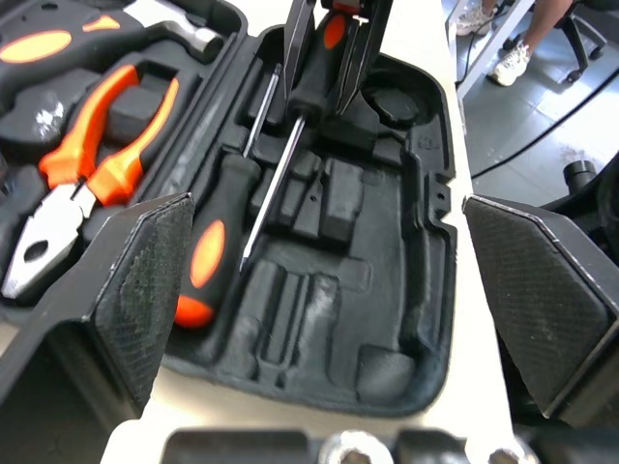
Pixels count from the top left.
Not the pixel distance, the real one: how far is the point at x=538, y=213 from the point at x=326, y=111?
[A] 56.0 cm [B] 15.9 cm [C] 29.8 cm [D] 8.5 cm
B
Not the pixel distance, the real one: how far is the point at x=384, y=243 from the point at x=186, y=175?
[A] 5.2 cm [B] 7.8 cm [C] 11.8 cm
C
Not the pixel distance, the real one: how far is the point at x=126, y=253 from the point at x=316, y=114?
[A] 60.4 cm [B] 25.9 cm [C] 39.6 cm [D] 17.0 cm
D
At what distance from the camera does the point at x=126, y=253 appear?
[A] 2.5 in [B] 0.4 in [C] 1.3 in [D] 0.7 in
A
